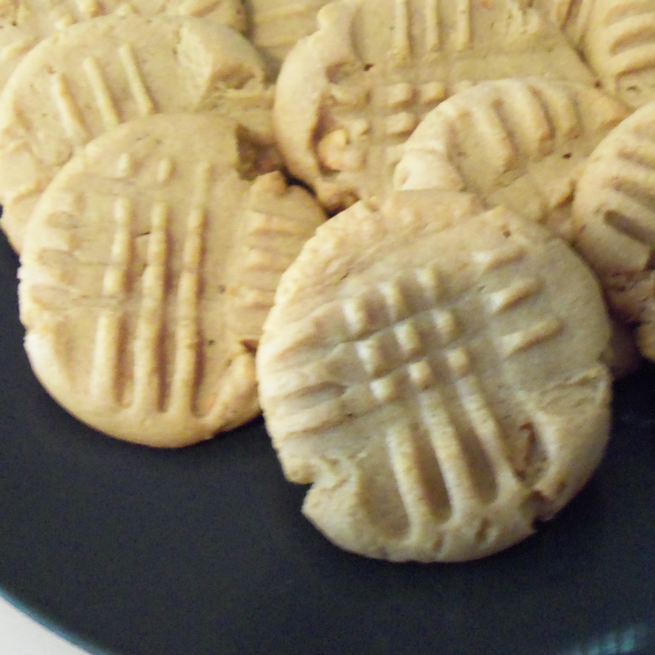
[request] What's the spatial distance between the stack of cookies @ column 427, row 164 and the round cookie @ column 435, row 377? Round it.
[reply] Around 0.05 m
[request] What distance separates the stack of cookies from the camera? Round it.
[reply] Around 0.27 m
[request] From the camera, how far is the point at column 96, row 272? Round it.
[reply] Around 0.27 m
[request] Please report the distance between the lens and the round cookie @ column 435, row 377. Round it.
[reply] Around 0.25 m
